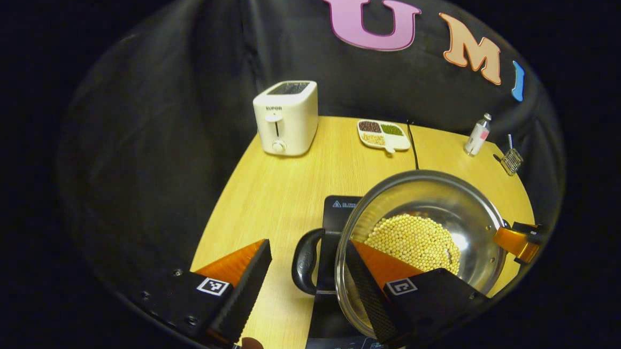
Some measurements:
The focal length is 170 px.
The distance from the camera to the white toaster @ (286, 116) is 34 centimeters.
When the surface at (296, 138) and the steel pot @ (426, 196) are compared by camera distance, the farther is the surface at (296, 138).
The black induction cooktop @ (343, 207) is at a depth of 26 centimeters.
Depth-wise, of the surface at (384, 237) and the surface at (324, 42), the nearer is the surface at (384, 237).
